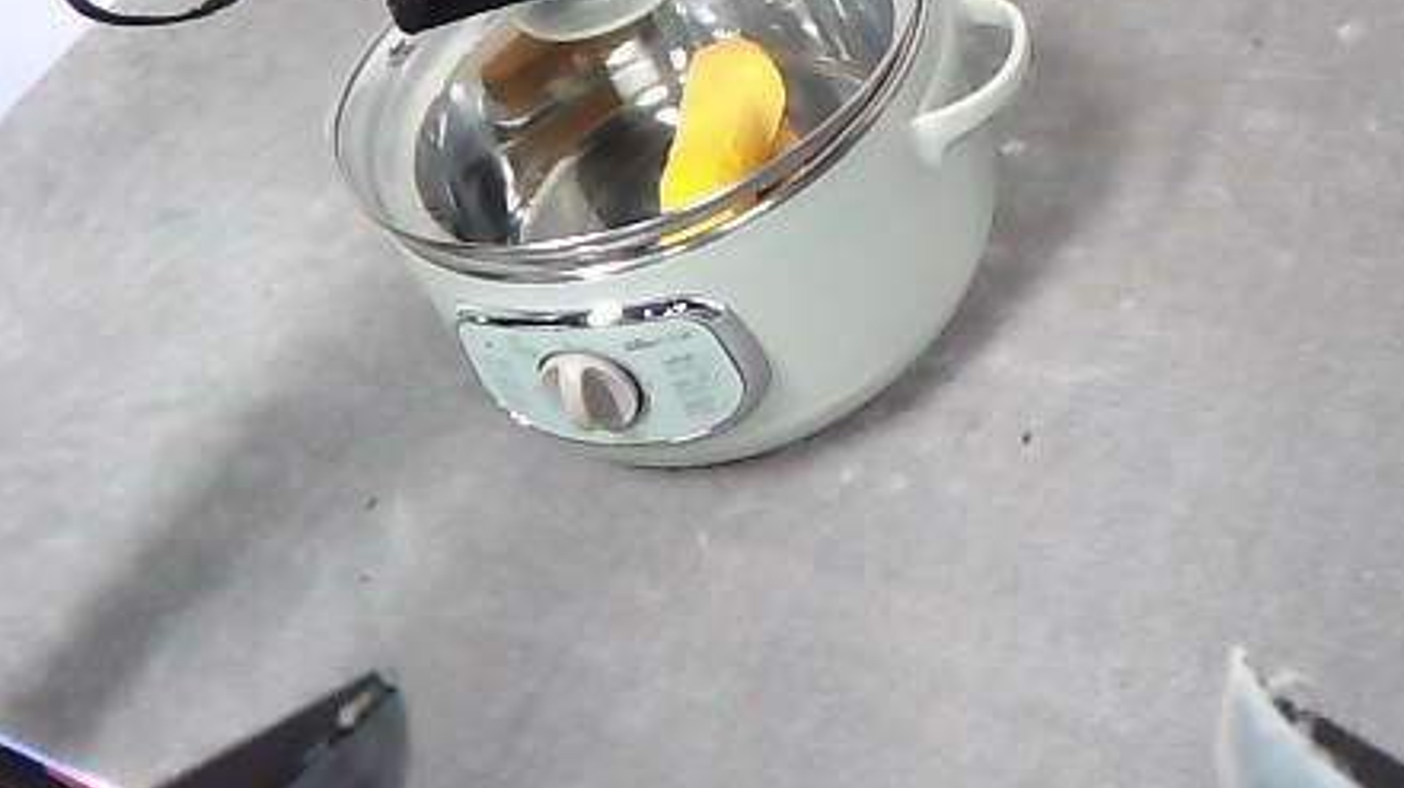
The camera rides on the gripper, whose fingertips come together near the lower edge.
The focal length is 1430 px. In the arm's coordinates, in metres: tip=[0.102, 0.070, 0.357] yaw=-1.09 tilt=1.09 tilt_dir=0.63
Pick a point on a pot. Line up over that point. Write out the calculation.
Pot: pixel (722, 215)
Going straight down, the gripper lands: below the image
Offset right in the image ≈ -0.095 m
Offset up in the image ≈ 0.312 m
Image right, in the arm's axes = (cos(yaw), sin(yaw)) = (cos(-1.09), sin(-1.09)) = (0.462, -0.887)
Image up, in the arm's axes = (-sin(yaw), cos(yaw)) = (0.887, 0.462)
Move = offset right × image right + offset up × image up = -0.095 × (0.462, -0.887) + 0.312 × (0.887, 0.462) = (0.233, 0.228) m
Target = tip + move = (0.102, 0.070) + (0.233, 0.228) = (0.335, 0.298) m
Length of the move = √(0.233² + 0.228²) = 0.326 m
Already lined up (within 0.02 m)? 0.326 ≥ 0.02, so no
